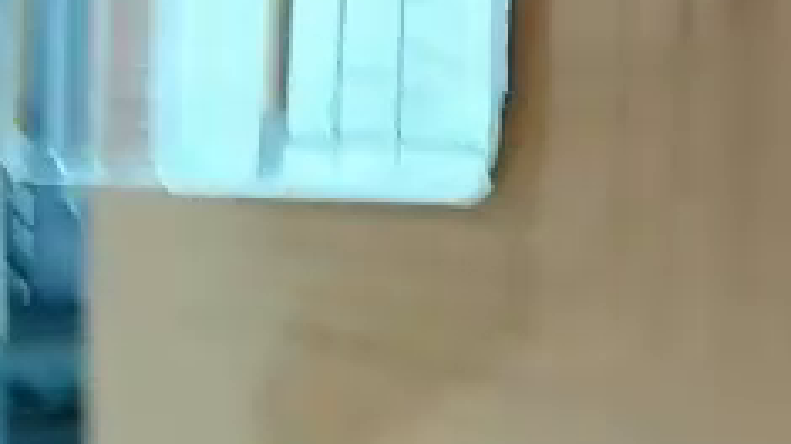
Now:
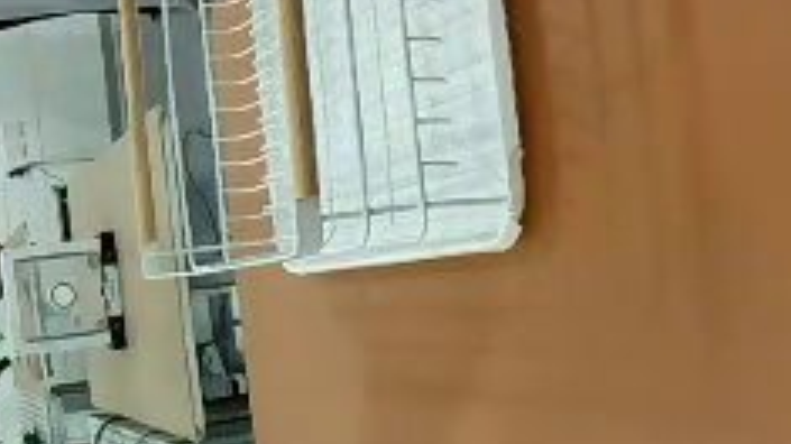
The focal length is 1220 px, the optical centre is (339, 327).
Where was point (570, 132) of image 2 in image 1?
[575, 83]
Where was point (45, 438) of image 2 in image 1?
out of view
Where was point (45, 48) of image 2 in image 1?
out of view
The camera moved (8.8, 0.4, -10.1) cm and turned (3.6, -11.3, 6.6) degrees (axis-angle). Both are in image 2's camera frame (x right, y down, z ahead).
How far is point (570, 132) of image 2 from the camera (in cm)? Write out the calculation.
Same point in image 1: (575, 83)
Lens distortion: small
Without the rotation = (575, 83) rotated by (-3.6, 11.3, -6.6) degrees = (806, 109)
Shift in x = 806 − 570 = 236 px
Pixels from centre = 806 − 339 = 467 px
Depth = (focal length × move right − pixels from centre × move ahead) ÷ shift = (1220 × 8.8 − 467 × (-10.1)) ÷ 236 = (10736 − (-4716.7)) ÷ 236 = 15452.7 ÷ 236 = 65.5 cm
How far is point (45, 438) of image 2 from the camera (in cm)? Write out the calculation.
Same point in image 1: out of view, so can't triangulate
Depth ≈ 418.5 cm
